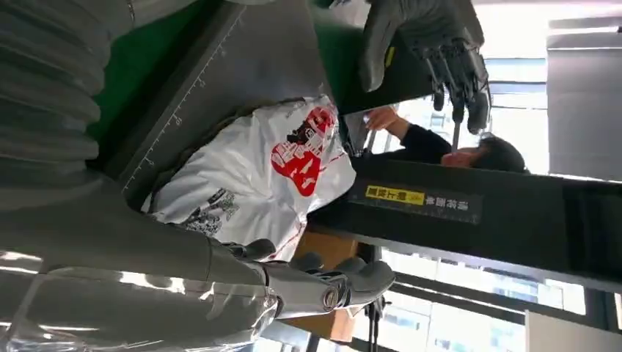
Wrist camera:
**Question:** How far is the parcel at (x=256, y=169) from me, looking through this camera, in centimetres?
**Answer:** Estimated at 34.0 cm.

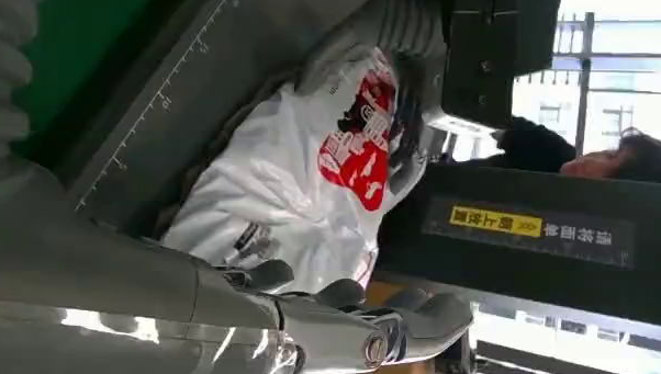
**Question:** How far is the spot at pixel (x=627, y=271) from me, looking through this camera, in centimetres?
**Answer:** Estimated at 42.0 cm.

